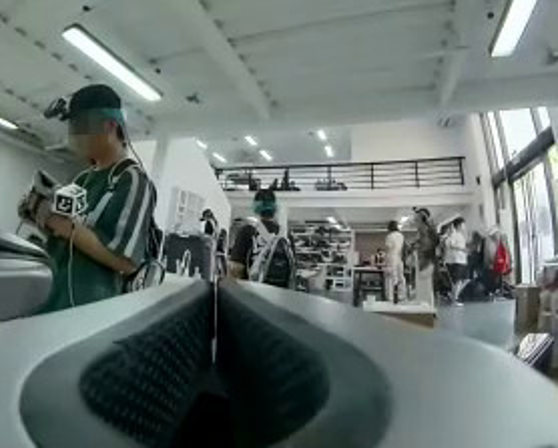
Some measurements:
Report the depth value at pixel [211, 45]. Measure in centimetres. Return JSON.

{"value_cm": 239.5}

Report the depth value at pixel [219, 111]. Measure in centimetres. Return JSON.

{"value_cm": 398.3}

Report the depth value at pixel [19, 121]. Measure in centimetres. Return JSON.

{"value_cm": 399.2}

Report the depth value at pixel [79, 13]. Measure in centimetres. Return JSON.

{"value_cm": 197.3}

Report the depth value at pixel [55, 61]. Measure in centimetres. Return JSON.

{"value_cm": 269.2}

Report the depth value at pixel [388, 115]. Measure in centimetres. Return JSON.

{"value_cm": 348.5}

